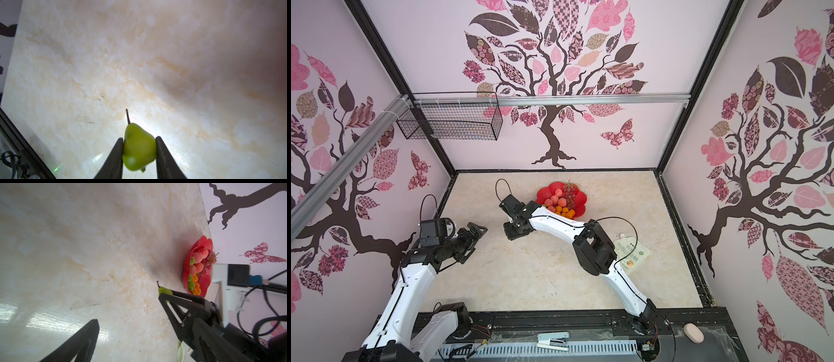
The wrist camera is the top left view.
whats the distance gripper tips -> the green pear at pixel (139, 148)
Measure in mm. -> The green pear at pixel (139, 148) is 16 millimeters away.
